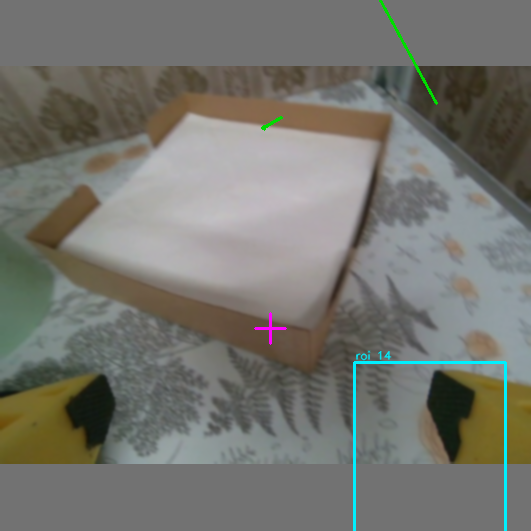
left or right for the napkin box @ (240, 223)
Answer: left
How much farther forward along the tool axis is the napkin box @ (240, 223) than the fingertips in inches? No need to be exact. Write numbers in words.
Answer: six inches
